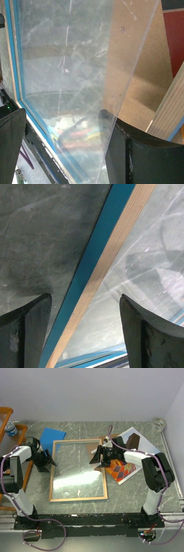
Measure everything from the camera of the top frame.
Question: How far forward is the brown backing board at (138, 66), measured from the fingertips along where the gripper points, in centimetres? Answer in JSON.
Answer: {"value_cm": 2.9}

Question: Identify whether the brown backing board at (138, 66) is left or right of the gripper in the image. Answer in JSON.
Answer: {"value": "right"}

